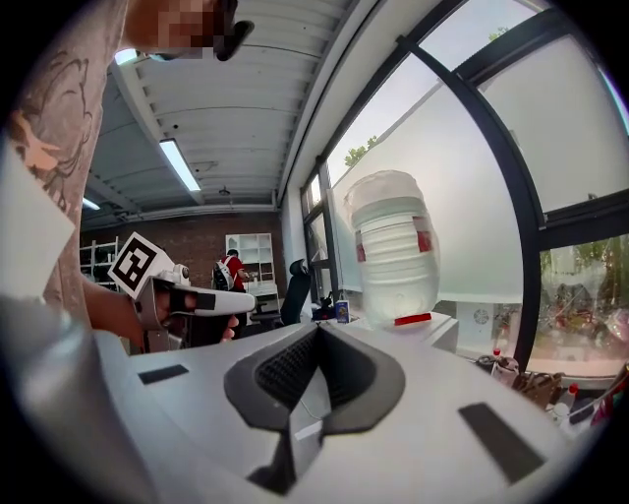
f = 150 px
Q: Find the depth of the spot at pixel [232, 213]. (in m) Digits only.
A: 3.19
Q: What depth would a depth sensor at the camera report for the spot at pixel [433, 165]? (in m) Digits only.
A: 0.66
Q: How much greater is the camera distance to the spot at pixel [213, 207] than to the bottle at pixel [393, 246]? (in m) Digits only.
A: 2.47
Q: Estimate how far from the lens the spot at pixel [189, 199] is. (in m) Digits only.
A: 2.72
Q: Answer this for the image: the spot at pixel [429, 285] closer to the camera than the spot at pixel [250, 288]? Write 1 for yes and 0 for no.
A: 1
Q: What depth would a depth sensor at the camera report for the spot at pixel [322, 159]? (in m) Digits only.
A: 1.93
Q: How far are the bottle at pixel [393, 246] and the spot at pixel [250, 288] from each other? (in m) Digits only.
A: 3.20
